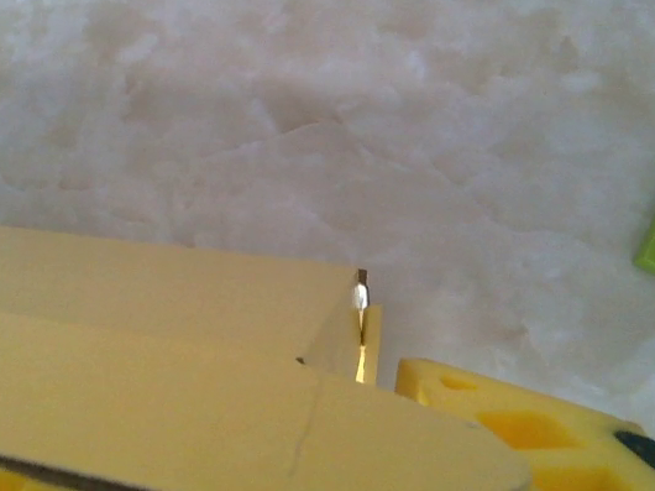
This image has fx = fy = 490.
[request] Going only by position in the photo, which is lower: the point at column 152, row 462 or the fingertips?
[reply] the point at column 152, row 462
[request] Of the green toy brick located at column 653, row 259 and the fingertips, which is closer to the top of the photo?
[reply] the green toy brick located at column 653, row 259
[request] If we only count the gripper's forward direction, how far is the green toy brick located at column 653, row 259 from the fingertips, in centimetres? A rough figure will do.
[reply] 10 centimetres
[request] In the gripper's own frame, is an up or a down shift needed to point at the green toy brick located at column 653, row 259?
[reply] down
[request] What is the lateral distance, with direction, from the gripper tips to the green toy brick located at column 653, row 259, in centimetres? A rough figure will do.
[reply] 16 centimetres to the right
